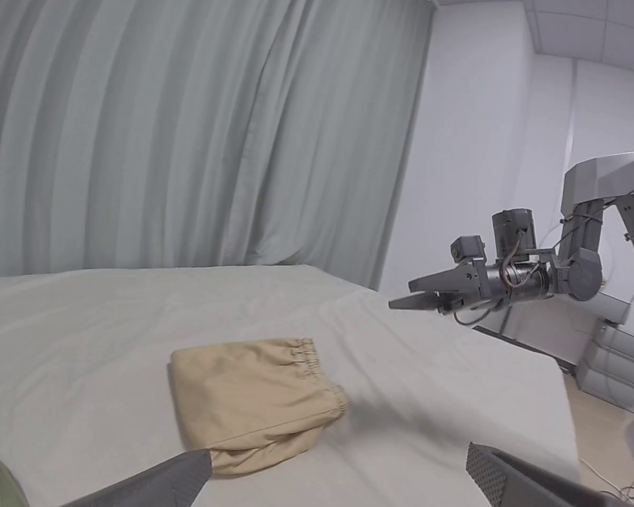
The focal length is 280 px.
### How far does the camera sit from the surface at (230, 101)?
46.7 inches

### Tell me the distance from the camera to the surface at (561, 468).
10.7 inches

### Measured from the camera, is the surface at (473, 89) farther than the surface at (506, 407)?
Yes

